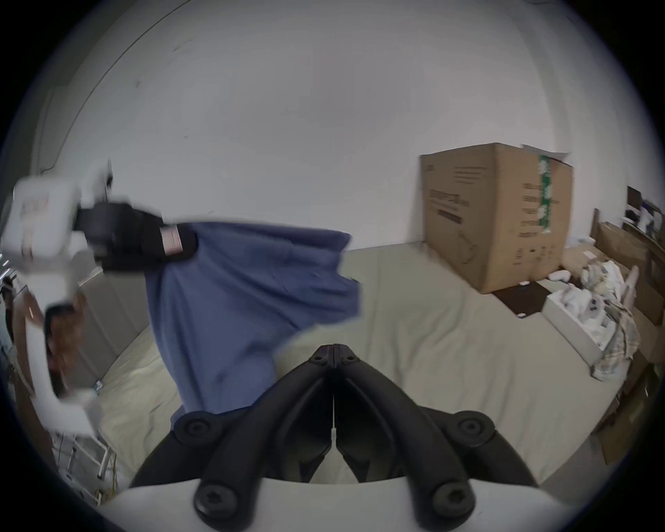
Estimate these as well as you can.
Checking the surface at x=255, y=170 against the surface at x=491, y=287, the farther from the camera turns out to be the surface at x=255, y=170.
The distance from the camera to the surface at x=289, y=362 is 46 centimeters.
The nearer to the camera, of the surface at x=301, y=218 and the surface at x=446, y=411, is the surface at x=446, y=411.
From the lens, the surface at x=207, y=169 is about 94 centimeters away.
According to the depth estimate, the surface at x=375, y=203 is 103 centimeters from the camera.
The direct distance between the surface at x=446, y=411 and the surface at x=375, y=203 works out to 98 centimeters.
